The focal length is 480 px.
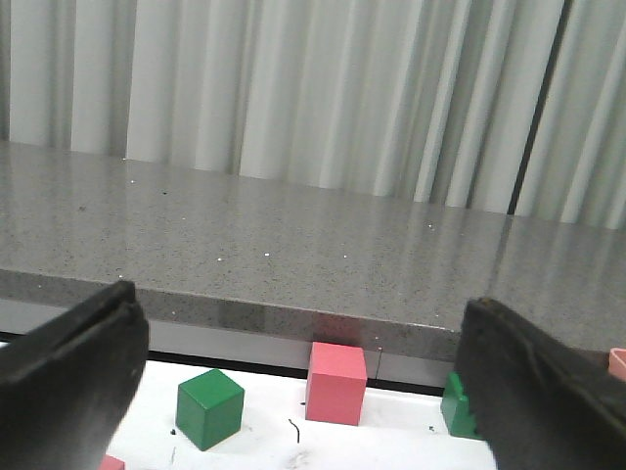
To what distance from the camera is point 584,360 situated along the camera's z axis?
0.250ft

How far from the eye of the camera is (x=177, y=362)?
0.60 m

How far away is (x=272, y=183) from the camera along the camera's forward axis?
1130 millimetres

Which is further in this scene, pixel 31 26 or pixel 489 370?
pixel 31 26

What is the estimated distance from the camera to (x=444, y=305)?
0.63 m

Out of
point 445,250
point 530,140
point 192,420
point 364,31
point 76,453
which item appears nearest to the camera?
point 76,453

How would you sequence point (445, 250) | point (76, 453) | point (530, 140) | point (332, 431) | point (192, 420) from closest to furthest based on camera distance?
point (76, 453) → point (192, 420) → point (332, 431) → point (445, 250) → point (530, 140)

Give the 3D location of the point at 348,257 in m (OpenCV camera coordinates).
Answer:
(0.055, 0.068, 0.749)

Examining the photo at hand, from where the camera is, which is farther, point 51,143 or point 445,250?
point 51,143

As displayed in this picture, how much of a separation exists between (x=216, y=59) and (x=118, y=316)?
107.5 centimetres

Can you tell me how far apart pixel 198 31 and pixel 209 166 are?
0.31 m

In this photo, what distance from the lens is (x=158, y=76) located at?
110.5cm

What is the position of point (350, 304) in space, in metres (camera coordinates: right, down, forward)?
(0.046, 0.113, 0.599)

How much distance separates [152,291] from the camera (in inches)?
22.27

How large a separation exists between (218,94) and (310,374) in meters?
0.78

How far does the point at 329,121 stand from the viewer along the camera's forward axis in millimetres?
1138

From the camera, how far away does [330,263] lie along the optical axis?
2.339 feet

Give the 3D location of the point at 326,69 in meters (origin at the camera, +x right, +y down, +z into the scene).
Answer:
(0.029, -0.332, 1.108)

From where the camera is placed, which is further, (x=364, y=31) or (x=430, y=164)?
(x=430, y=164)

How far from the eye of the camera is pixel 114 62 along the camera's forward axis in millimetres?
1129

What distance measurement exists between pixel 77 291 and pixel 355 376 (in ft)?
1.11

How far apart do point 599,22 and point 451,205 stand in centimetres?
51.5

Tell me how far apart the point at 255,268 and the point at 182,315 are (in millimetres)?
121
